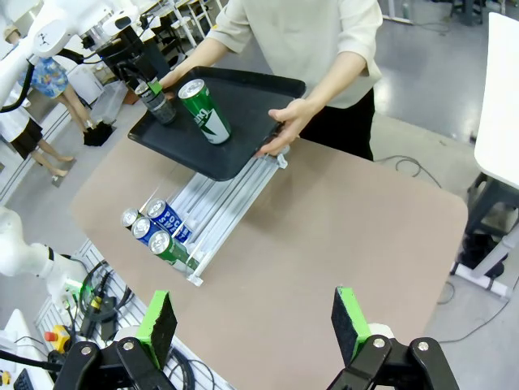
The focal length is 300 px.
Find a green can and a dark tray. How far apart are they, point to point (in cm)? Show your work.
Green can: at (195, 97), depth ~ 50.7 cm
Dark tray: at (244, 95), depth ~ 65.9 cm
Difference across the image ~ 9.9 cm
Depth difference = 65.9 - 50.7 = 15.2 cm
Distance = sqrt(difference across the image**2 + depth difference**2) = sqrt(9.9**2 + 15.2**2) = 18.1 cm
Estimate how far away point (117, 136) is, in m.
2.793
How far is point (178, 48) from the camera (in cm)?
297.0
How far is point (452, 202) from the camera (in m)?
0.563
